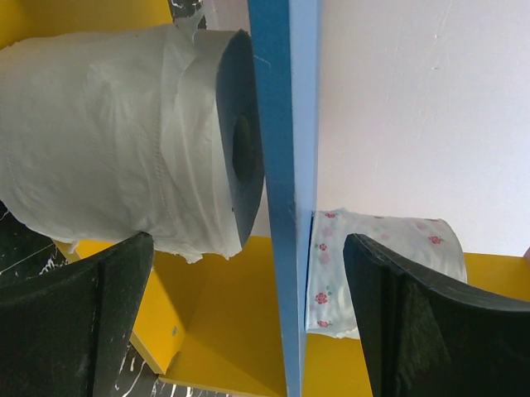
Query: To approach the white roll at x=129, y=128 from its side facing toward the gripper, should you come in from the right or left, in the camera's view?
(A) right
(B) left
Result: A
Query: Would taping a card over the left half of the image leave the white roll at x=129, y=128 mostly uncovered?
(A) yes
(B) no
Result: B
